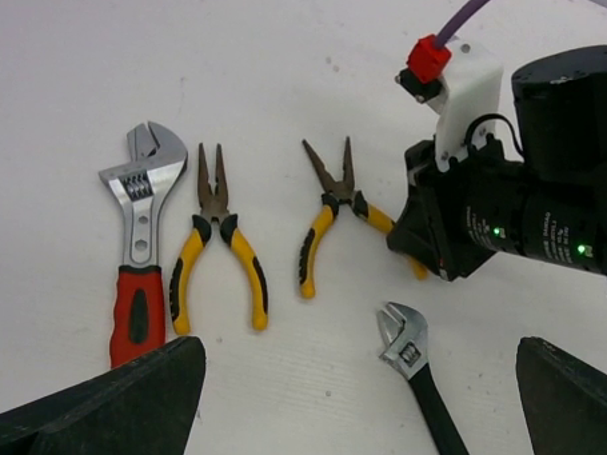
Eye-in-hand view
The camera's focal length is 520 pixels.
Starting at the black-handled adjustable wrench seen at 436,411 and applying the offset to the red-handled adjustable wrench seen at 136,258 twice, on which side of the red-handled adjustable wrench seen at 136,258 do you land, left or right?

Left

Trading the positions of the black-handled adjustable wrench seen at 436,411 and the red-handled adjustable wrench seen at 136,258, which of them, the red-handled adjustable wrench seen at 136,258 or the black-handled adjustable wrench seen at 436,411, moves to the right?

The red-handled adjustable wrench

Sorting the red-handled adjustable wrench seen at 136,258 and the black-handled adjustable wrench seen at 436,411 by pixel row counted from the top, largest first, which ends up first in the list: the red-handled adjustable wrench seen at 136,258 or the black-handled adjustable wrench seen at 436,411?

The black-handled adjustable wrench

